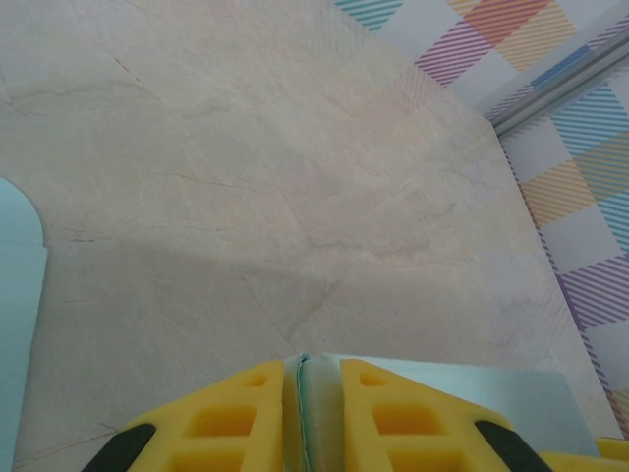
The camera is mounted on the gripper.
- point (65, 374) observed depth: 14.4 cm.
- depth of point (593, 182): 60.6 cm.
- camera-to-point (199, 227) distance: 20.9 cm.
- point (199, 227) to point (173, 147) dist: 5.1 cm.
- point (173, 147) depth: 22.1 cm.
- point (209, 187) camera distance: 22.6 cm.
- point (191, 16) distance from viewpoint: 28.2 cm.
